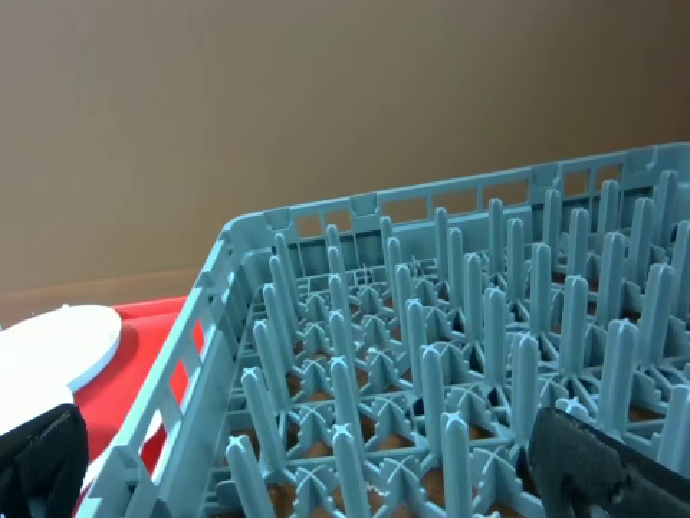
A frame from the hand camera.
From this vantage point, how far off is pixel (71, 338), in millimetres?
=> Looks like 488 millimetres.
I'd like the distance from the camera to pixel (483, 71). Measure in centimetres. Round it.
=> Its depth is about 56 centimetres.
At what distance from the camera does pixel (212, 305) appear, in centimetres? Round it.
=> Pixel (212, 305) sits about 37 centimetres away.
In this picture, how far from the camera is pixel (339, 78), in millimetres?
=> Looks like 557 millimetres.
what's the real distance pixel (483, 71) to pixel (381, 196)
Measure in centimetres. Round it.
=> About 21 centimetres, straight-line.
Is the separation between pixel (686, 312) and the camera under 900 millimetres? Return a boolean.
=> true
